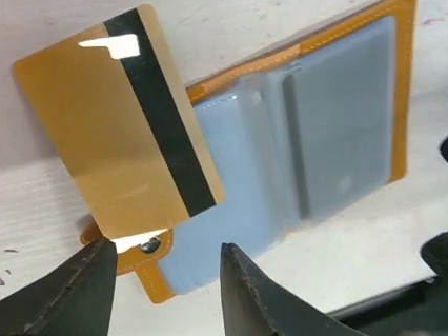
Ignoring left-right and up-down, how far ahead of the fingers along the gripper's axis is the gold credit card at (101,84)?

approximately 5.5 centimeters

In this image, how far are the gripper's fingertips from the card holder at (303,111)?

approximately 10.0 centimeters

L/R offset to the gold credit card at (101,84) from the tips?

left: 2.5 centimeters

